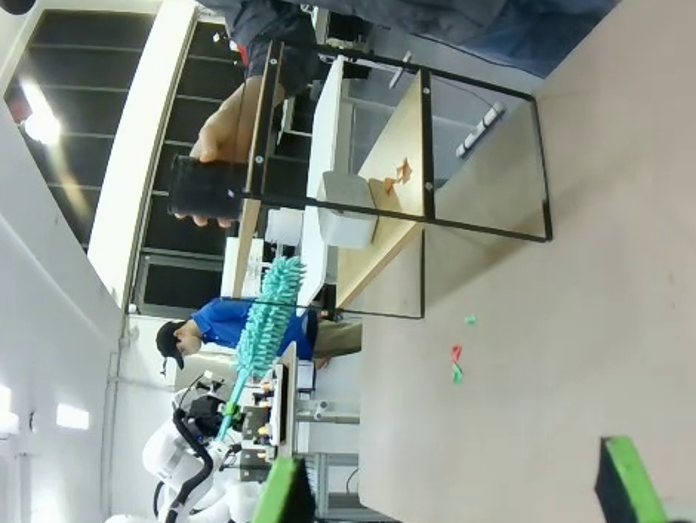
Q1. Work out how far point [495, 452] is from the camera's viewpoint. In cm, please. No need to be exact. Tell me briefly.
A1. Maybe 65 centimeters.

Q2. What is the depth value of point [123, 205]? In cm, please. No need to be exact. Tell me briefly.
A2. I'd say 510 centimeters.

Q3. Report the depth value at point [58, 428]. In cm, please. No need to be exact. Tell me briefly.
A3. Roughly 345 centimeters.

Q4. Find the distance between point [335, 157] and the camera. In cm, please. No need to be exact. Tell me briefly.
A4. 209 centimeters, roughly.

